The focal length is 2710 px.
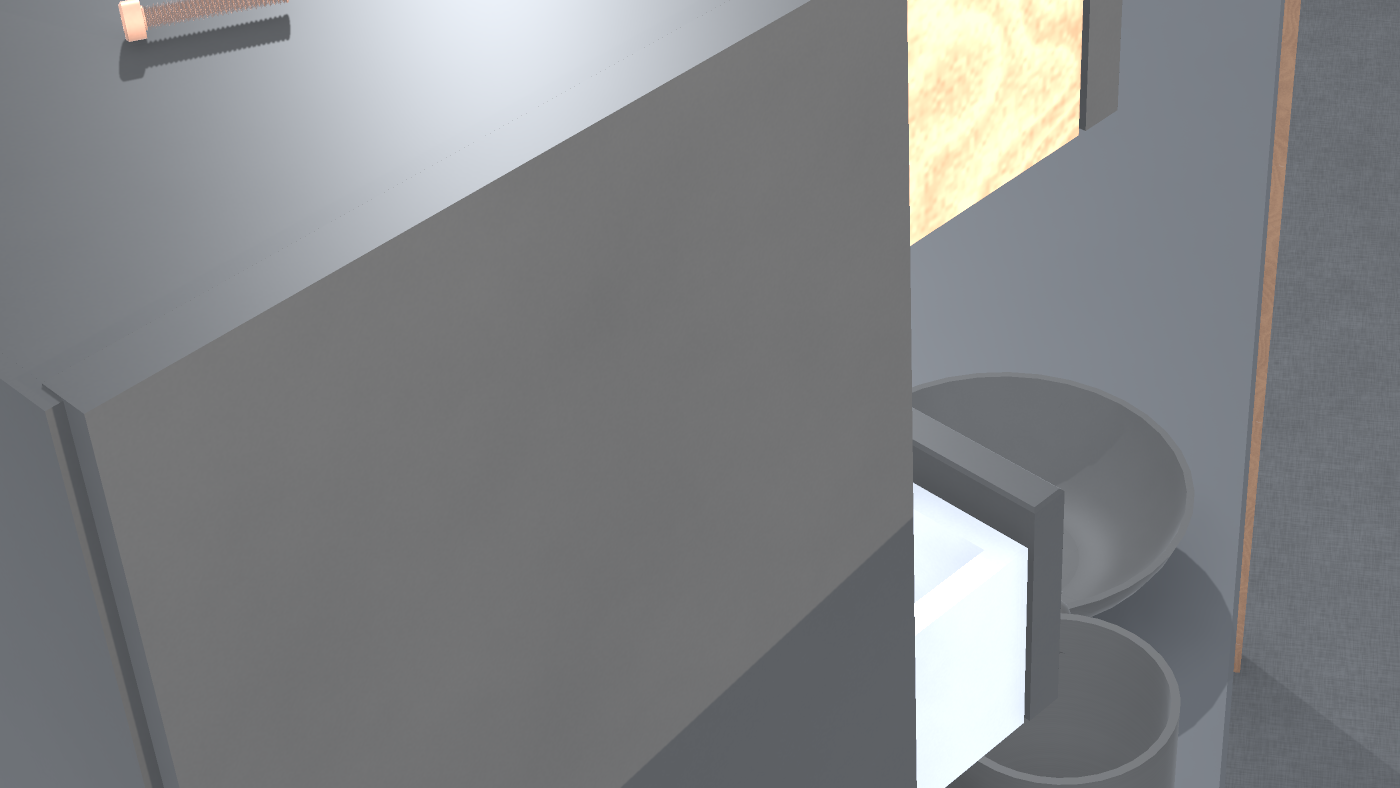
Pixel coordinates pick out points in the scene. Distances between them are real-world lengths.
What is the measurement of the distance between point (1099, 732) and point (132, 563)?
21.92 inches

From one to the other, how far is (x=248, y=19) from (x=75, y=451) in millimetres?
119

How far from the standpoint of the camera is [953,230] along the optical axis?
4.176 ft

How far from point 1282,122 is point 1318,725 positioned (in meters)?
0.470

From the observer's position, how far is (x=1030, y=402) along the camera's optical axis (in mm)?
1120

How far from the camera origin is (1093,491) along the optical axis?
1104 millimetres

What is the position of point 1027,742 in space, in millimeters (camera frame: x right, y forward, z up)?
(115, 955, -123)

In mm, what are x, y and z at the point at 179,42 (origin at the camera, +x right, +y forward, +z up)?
(-99, 516, 67)

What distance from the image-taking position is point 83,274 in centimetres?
45.7

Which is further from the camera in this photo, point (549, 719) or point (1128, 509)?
point (1128, 509)

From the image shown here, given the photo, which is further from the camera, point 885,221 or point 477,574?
point 885,221

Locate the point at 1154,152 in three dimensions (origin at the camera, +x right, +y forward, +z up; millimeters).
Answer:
(221, 1314, 117)

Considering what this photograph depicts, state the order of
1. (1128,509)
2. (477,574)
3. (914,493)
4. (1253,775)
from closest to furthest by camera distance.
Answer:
(477,574), (914,493), (1128,509), (1253,775)

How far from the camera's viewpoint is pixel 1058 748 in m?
0.957

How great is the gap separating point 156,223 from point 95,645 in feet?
0.241

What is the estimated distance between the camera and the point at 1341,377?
2186 mm

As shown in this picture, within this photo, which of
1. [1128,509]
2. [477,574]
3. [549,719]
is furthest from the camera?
[1128,509]

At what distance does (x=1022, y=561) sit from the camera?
707 mm

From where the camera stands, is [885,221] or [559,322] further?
[885,221]

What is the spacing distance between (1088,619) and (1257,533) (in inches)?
45.84

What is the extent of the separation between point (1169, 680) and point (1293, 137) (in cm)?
164.9

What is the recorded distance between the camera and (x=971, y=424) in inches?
44.20

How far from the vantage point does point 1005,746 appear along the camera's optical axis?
953mm
